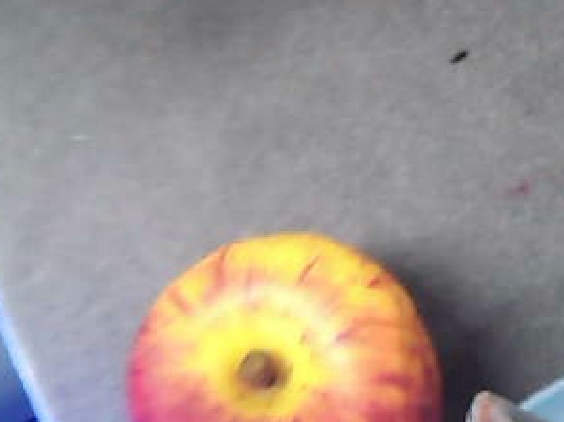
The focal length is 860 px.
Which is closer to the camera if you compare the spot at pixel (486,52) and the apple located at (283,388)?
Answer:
apple located at (283,388)
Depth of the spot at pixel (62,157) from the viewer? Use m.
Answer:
0.262
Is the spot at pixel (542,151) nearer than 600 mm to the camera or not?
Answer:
yes
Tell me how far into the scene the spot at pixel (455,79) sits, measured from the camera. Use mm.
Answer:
255
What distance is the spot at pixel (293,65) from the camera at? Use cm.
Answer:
26.2
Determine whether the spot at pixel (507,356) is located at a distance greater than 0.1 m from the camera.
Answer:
yes
